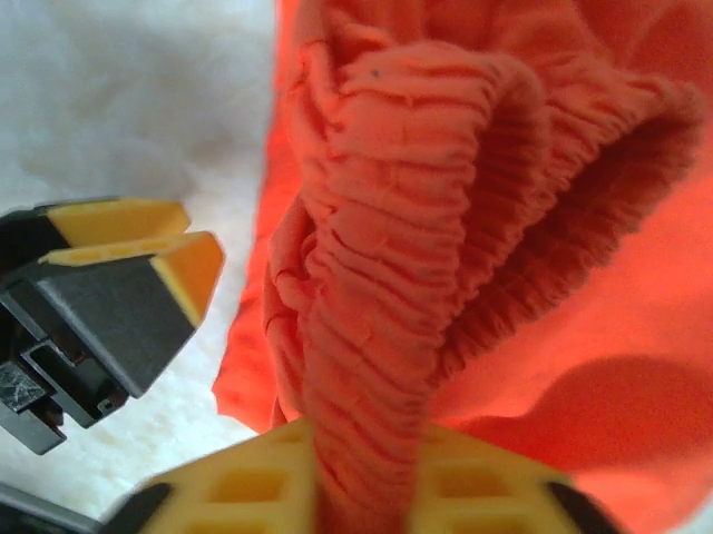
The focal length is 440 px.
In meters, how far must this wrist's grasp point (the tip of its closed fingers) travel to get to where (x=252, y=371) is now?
0.164

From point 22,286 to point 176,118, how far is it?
0.139m

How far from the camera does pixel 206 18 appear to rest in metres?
0.223

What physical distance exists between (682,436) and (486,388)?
96mm

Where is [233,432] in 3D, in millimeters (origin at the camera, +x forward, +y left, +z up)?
(306, 86, -113)

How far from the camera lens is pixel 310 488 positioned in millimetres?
63

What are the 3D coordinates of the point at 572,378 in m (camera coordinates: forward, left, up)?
(0.210, -0.104, -0.052)

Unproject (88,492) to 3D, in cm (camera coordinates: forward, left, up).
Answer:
(37.1, 23.0, -18.9)

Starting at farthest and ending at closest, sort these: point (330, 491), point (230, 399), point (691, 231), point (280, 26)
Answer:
point (230, 399) > point (280, 26) > point (691, 231) > point (330, 491)

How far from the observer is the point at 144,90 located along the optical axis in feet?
0.803

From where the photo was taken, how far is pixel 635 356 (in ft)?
0.669

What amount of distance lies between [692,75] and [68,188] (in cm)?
33.7

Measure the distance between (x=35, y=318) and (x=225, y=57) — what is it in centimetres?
15.7

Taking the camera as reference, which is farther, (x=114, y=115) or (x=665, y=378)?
(x=114, y=115)

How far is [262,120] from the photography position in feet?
0.763

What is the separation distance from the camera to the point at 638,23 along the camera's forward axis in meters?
0.168

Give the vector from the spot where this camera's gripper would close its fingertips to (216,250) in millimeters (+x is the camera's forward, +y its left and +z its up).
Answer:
(96, 61, 44)

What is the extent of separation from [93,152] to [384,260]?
0.270m

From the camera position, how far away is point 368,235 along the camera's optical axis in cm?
6.6

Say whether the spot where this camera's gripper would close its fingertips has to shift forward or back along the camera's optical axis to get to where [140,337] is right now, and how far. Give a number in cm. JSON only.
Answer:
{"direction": "forward", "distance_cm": 6.7}

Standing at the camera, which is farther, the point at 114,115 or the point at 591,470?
the point at 114,115

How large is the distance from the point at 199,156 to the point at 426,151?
0.217 m

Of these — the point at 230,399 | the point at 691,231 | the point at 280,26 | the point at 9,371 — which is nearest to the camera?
the point at 9,371

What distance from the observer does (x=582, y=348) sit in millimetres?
205

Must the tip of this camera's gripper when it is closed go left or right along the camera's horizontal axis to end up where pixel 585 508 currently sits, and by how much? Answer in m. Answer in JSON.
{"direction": "right", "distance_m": 0.030}

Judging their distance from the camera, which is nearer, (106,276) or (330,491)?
(330,491)

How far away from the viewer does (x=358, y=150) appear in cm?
6.8
